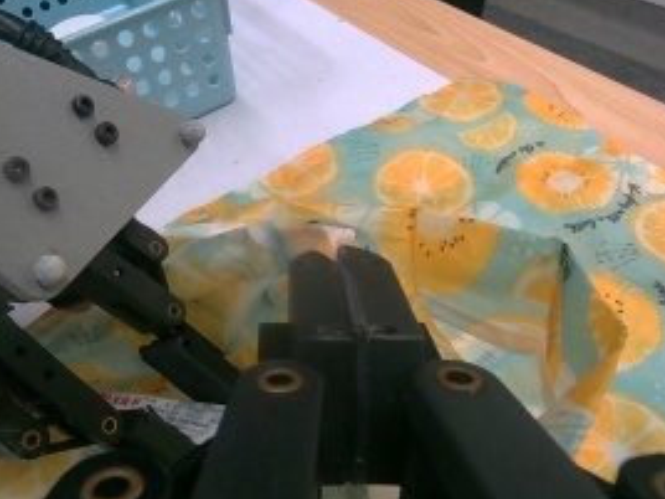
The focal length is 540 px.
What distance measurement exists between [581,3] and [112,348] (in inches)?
69.43

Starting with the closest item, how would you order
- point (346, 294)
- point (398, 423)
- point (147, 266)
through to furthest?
point (398, 423), point (346, 294), point (147, 266)

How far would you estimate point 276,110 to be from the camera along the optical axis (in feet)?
1.150

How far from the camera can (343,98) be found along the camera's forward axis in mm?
356

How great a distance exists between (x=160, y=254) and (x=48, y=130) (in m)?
0.078

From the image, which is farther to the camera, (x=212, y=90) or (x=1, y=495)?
(x=212, y=90)

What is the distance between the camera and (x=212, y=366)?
0.185m

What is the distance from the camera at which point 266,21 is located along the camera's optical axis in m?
0.424

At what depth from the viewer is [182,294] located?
0.632 ft

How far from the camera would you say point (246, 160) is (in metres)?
0.322

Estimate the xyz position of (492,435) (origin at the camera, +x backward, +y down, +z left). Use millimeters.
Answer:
(-65, 22, -19)

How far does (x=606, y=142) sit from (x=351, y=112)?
144mm

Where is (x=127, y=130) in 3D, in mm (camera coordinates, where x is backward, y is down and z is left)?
(-117, -27, 46)

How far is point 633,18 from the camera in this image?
59.62 inches

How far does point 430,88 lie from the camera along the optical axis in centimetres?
35.6

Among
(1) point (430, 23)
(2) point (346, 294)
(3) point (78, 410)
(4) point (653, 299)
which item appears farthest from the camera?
(1) point (430, 23)

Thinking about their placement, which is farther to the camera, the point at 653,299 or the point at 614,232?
the point at 614,232

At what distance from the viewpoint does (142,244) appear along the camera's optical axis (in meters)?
0.177

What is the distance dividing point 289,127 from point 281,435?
29.4 centimetres

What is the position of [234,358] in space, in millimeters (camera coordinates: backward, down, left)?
(-196, 40, 36)

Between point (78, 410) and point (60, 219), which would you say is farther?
point (78, 410)

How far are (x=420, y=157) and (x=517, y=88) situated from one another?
0.265 ft
